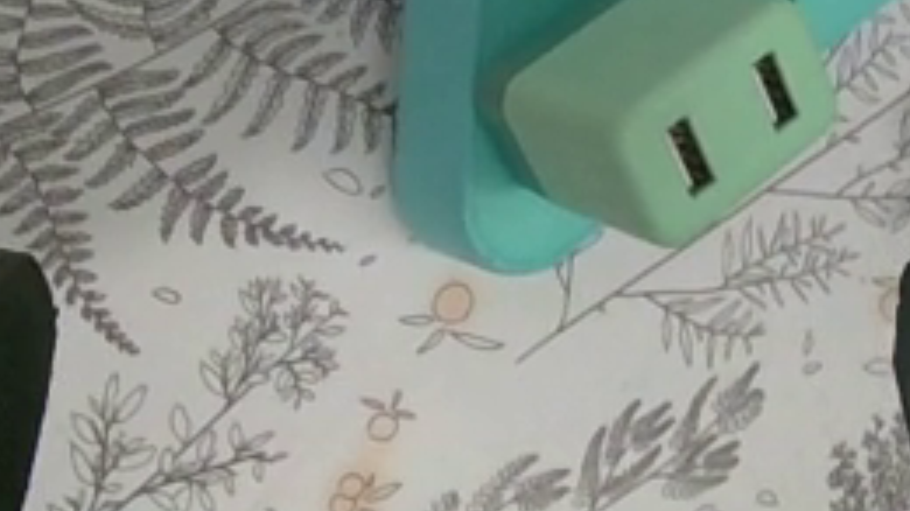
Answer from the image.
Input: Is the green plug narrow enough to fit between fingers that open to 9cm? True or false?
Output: True
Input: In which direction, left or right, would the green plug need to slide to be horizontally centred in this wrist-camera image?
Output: Left
